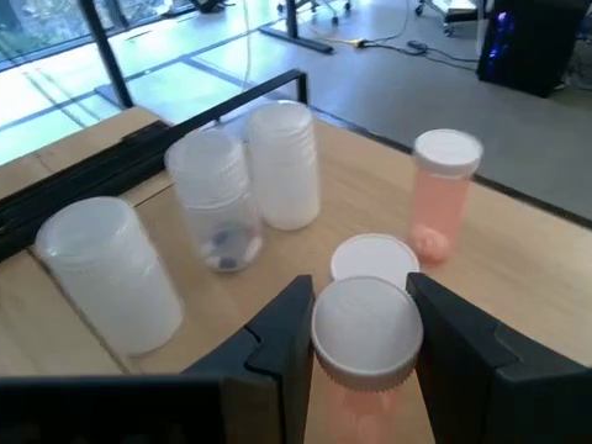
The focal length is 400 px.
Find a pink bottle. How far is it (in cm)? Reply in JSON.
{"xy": [447, 153], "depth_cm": 15.9}
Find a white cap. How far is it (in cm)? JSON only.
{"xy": [368, 328], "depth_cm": 9.0}
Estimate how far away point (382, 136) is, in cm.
208.3
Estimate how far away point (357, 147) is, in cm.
27.5
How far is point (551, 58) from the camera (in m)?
2.228
